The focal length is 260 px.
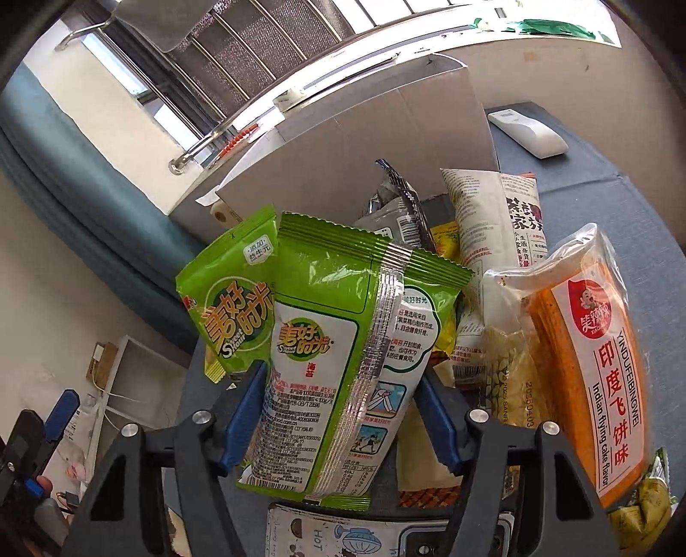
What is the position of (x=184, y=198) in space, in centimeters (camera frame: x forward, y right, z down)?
(55.3, -38.8, -24.6)

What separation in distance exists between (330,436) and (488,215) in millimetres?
138

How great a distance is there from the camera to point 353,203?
0.843 ft

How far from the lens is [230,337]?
131 mm

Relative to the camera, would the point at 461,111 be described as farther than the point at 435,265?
Yes

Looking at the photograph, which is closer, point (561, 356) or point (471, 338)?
point (561, 356)

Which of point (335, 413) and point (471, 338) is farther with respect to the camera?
point (471, 338)

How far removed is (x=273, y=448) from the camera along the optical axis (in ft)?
0.310

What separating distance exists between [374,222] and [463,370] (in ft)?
0.331

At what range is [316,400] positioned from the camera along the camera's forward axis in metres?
0.093

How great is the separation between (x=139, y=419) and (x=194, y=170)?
90.7cm

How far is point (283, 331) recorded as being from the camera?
9.0 centimetres

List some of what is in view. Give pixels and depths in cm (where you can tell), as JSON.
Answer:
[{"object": "orange flying-cake pack", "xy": [595, 355]}, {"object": "box wall", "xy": [386, 132], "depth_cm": 19.1}, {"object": "green seaweed bag", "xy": [343, 364], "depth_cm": 9.2}]

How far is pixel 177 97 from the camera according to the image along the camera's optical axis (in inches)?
26.31

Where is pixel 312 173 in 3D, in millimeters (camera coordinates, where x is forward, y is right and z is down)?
(232, -25, -117)

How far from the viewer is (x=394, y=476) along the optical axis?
0.122 meters

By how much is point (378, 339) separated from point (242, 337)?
0.247 feet

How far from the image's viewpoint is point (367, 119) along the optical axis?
0.183m
